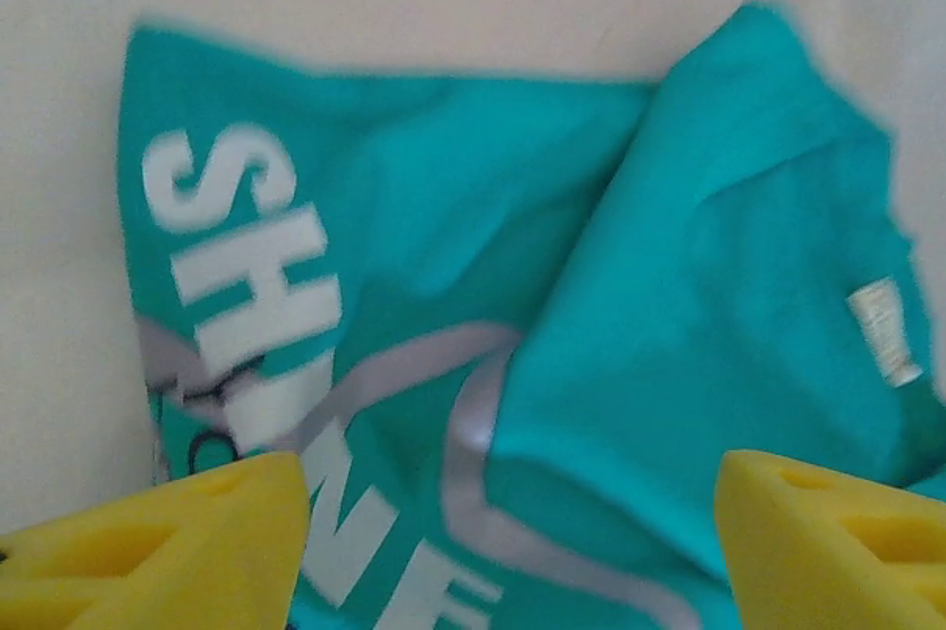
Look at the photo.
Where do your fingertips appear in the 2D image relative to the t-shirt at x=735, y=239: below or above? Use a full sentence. In the 2D image, the fingertips are below the t-shirt at x=735, y=239.
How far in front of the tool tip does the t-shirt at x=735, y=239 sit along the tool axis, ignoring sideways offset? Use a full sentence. Counting only the direction the gripper points, the t-shirt at x=735, y=239 is ahead of the jaw tips by 14.6 cm.
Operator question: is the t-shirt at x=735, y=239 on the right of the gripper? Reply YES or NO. YES.
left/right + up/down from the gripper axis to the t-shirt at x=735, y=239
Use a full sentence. In gripper coordinates, pointing the fingers straight at the t-shirt at x=735, y=239 calls for a shift of 8.7 cm to the right and 2.5 cm down.
